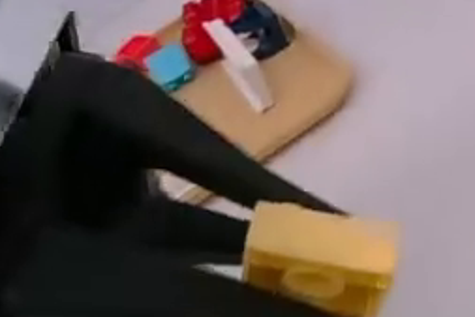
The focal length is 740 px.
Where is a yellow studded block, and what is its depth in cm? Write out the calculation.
Position in the image: (331, 261)
Opposite edges: (245, 248), (392, 277)
Span in pixels = √((392 − 245)² + (277 − 248)²) = 150 px
Real span ≈ 3.2 cm
Depth = focal length × real span / span in pixels = 740 × 3.2 / 150 = 15.8 cm
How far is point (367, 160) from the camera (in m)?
0.46
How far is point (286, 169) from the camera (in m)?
0.49
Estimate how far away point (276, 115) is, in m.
0.53
